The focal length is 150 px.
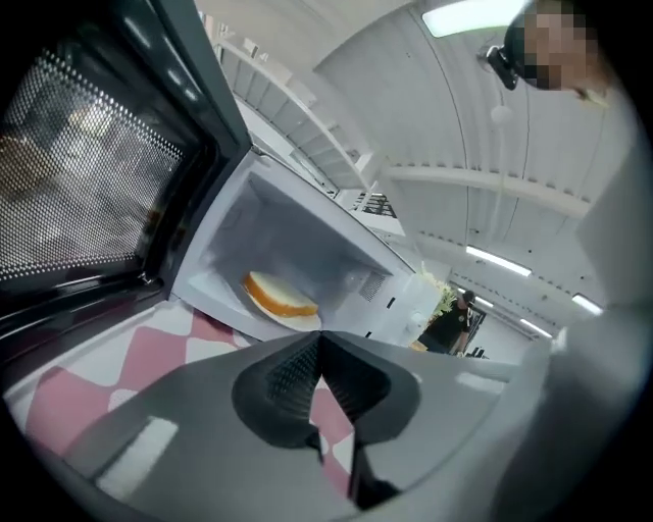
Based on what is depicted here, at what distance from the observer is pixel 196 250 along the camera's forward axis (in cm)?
16.2

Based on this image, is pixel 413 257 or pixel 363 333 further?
pixel 413 257

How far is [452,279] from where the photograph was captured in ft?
12.254

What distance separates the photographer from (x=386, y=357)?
0.061 meters

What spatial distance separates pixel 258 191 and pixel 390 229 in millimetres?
4312

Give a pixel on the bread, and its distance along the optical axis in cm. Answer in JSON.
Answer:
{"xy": [279, 296], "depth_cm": 22.8}

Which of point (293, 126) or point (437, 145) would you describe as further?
point (437, 145)

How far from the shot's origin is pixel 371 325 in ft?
0.857

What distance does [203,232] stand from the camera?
16.1 cm

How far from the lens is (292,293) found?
27.7 centimetres

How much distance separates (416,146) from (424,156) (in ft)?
0.621

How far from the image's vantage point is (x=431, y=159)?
1.660 m

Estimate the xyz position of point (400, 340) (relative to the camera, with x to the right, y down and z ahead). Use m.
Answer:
(0.140, 0.152, 0.250)

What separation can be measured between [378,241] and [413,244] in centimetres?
418.1

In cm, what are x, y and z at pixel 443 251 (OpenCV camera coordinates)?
(292.2, -17.3, 325.7)

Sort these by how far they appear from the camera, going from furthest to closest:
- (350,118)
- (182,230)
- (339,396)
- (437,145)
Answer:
(350,118) → (437,145) → (182,230) → (339,396)

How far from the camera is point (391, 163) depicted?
7.303 feet

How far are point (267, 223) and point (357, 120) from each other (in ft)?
7.493
